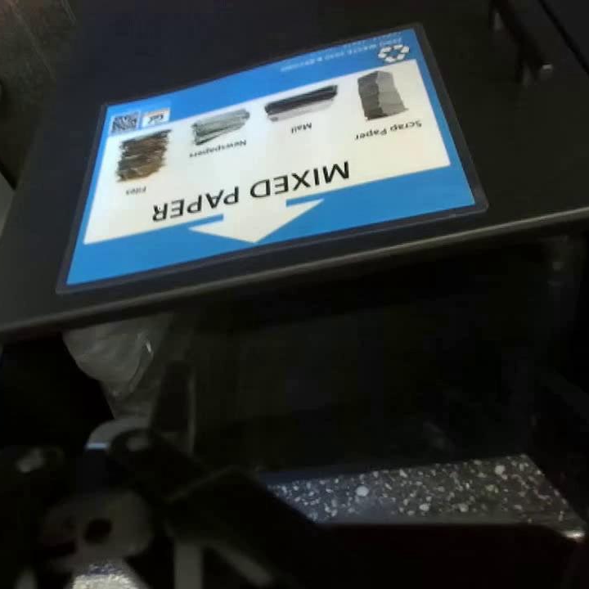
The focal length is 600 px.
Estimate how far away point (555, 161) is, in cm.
37.3
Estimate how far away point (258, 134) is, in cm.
47.2
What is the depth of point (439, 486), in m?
0.261
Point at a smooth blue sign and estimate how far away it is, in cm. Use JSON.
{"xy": [379, 201], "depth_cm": 39.0}
